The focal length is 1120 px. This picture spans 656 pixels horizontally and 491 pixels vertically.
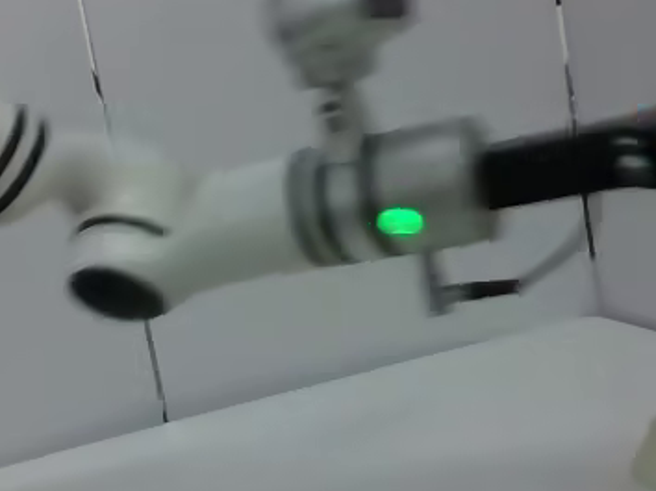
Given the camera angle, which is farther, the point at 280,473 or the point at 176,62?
the point at 176,62

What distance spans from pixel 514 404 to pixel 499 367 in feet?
0.347

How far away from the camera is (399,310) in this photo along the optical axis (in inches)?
38.87

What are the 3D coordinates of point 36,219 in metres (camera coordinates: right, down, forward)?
(-0.227, -0.020, 0.868)

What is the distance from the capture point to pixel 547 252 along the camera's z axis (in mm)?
1022

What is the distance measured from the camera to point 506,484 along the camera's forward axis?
0.675 m

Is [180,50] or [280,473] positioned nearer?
[280,473]

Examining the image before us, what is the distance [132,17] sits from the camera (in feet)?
2.895

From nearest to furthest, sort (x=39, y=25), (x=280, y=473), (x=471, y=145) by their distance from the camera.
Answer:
(x=471, y=145)
(x=280, y=473)
(x=39, y=25)

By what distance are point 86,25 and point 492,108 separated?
1.162 ft

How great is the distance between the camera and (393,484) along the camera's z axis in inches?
27.68

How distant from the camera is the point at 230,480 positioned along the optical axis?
0.757 m

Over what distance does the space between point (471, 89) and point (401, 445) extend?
1.145 ft

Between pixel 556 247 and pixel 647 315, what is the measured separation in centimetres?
10.3

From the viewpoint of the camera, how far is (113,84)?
0.885 metres

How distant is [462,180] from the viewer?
493 mm

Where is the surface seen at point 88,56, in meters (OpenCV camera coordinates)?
(-0.188, -0.148, 0.876)

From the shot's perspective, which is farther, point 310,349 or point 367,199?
point 310,349

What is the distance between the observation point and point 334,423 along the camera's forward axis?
84.2 cm

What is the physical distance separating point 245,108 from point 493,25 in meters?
0.231

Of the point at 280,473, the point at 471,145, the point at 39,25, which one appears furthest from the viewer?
the point at 39,25

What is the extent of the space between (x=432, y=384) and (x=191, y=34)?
0.342m

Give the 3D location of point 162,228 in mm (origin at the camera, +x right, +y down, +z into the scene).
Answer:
(-79, -8, 532)
